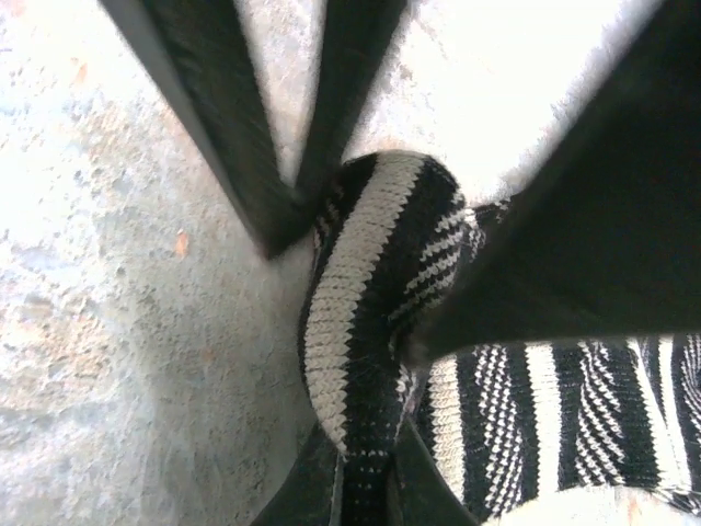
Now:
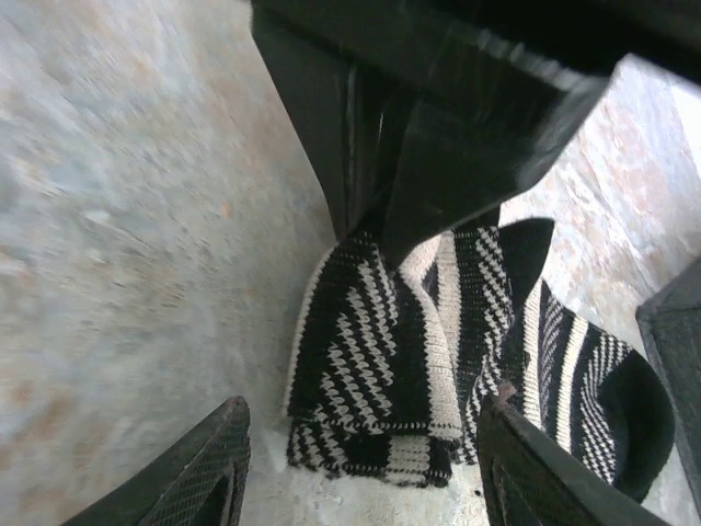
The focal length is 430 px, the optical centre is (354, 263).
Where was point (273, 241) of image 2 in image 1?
[246, 286]
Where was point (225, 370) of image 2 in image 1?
[163, 468]
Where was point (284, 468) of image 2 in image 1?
out of view
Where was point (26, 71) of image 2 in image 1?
out of view
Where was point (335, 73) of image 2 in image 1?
moved
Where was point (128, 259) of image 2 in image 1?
[32, 311]
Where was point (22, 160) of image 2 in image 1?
out of view
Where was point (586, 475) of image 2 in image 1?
on the gripper
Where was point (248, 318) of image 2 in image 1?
[203, 391]
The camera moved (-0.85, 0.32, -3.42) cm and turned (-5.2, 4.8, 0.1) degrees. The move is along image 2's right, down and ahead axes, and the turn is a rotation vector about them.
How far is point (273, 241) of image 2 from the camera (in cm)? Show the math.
Same point in image 1: (246, 286)
Lens distortion: small
Without the rotation = (246, 286) rotated by (5.2, -4.8, -0.1) degrees = (207, 247)
Shift in x = 207 − 273 = -66 px
Pixels from centre = 207 − 354 = -147 px
Depth = (focal length × move right − pixels from centre × move ahead) ÷ shift = (430 × (-0.85) − (-147) × (-3.42)) ÷ (-66) = (-365.5 − 502.74) ÷ (-66) = -868.24 ÷ (-66) = 13.2 cm
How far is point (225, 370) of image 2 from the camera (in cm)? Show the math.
Same point in image 1: (163, 468)
Lens distortion: small
Without the rotation = (163, 468) rotated by (5.2, -4.8, -0.1) degrees = (127, 430)
Shift in x = 127 − 225 = -98 px
Pixels from centre = 127 − 354 = -227 px
Depth = (focal length × move right − pixels from centre × move ahead) ÷ shift = (430 × (-0.85) − (-227) × (-3.42)) ÷ (-98) = (-365.5 − 776.34) ÷ (-98) = -1141.84 ÷ (-98) = 11.7 cm
